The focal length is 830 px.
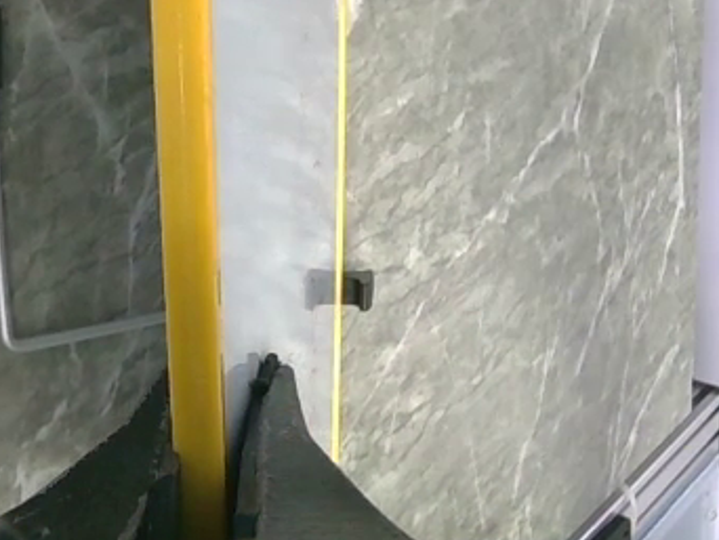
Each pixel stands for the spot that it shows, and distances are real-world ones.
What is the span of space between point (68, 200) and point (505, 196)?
28.2 centimetres

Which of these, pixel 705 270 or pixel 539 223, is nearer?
pixel 539 223

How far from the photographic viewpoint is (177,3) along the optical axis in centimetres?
8.6

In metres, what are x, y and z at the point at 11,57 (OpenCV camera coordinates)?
(-0.119, -0.073, 0.270)

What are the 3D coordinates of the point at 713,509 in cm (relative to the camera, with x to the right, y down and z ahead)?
(35.3, 24.1, 86.7)

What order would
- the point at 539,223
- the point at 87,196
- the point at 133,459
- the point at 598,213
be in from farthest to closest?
the point at 598,213, the point at 539,223, the point at 87,196, the point at 133,459

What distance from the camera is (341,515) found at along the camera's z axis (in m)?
0.081

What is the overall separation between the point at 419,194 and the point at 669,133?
28.8cm

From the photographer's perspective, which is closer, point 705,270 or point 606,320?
point 606,320

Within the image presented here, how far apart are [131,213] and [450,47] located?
0.206 meters

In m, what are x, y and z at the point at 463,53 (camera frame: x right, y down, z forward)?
(0.054, -0.115, 0.447)

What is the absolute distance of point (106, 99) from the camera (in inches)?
11.81

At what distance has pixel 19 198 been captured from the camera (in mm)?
282

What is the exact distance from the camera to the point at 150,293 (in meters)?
0.330

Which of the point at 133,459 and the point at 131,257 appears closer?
the point at 133,459

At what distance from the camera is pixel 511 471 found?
570 millimetres

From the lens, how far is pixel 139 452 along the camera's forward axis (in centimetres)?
9.6

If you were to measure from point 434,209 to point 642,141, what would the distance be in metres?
0.232

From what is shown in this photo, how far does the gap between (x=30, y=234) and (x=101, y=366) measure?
63 mm

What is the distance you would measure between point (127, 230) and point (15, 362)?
0.217 ft

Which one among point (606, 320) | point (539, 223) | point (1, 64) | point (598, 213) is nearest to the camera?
point (1, 64)

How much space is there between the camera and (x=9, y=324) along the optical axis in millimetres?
287

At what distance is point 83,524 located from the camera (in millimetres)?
73
